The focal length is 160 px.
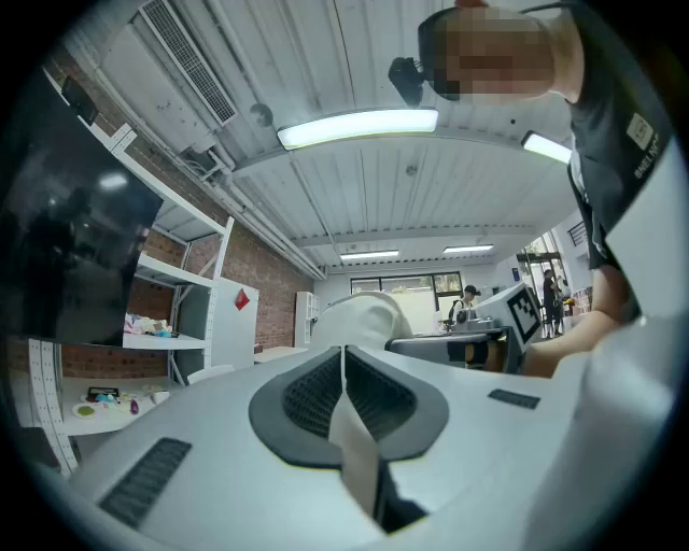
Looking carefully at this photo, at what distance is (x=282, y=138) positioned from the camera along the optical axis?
1008 mm

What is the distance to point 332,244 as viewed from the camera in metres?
3.261

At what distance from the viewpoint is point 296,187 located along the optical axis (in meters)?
2.056

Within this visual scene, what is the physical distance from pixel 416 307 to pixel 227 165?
519.1cm

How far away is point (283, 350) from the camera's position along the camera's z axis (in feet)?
8.158

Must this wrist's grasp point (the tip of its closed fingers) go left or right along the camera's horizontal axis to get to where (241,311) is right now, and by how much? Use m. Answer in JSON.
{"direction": "left", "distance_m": 0.910}

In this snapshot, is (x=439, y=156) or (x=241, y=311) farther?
(x=439, y=156)

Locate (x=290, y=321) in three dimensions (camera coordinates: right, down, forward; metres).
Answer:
(-1.136, 1.105, 3.391)

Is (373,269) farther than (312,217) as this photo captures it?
Yes

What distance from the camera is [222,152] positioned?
1164mm

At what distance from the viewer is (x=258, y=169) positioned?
56.84 inches

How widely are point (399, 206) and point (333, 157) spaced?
4.434 ft

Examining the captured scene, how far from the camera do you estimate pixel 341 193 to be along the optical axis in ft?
7.248

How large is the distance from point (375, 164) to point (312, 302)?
3308 millimetres

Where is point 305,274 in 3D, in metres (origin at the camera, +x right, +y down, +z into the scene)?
(-1.038, 0.110, 4.519)

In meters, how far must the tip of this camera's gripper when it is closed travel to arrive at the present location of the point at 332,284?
4.770

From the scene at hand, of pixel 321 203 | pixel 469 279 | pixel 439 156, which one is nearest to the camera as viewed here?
pixel 439 156

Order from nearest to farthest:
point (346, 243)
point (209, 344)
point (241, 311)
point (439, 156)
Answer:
point (209, 344) < point (241, 311) < point (439, 156) < point (346, 243)

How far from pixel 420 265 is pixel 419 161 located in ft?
11.948

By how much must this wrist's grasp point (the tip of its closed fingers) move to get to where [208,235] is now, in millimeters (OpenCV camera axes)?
(-1141, -359, 1025)

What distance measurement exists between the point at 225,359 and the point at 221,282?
625 millimetres

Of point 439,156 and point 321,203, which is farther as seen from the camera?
point 321,203

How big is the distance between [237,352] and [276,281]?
75.56 inches

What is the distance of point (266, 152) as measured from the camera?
1399mm

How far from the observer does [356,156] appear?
162.4cm

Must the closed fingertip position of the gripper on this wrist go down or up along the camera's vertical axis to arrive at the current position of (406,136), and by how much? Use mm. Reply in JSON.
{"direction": "up", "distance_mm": 1231}

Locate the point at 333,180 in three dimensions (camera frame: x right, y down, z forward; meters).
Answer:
(-0.114, -1.198, 1.974)
